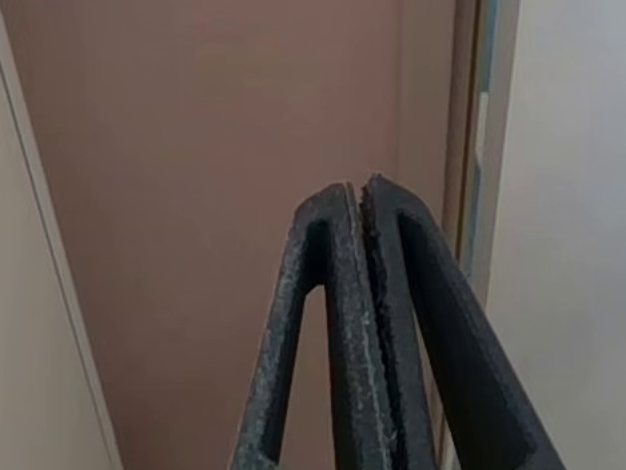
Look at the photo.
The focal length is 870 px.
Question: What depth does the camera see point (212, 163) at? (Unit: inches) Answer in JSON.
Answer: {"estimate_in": 26.1}

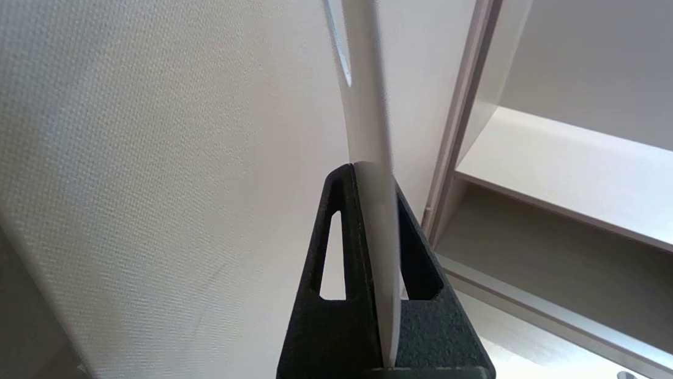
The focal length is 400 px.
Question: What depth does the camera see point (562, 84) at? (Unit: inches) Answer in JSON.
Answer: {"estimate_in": 46.7}

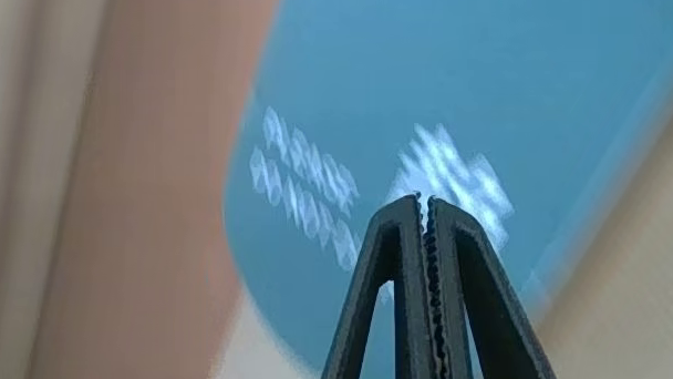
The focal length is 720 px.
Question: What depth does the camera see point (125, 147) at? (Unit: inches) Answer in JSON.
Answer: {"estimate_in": 20.4}

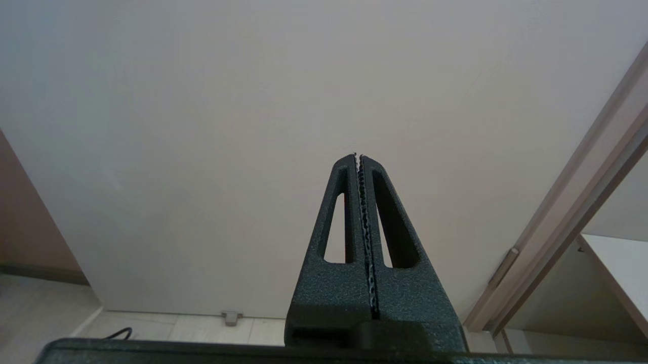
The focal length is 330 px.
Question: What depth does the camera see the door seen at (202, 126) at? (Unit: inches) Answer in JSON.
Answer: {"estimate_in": 19.1}

